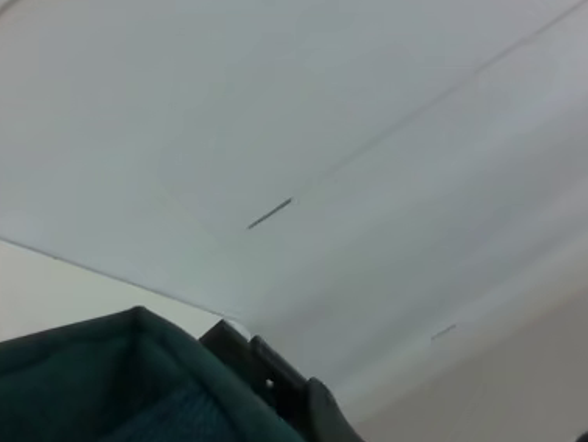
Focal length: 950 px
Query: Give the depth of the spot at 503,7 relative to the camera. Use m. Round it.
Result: roughly 0.68 m
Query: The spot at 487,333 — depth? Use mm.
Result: roughly 1581 mm
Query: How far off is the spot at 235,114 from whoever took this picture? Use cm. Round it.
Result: roughly 62 cm
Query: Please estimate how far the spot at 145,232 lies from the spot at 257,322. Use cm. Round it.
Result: roughly 33 cm
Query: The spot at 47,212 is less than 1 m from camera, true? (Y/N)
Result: Y
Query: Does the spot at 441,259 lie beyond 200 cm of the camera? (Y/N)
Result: N
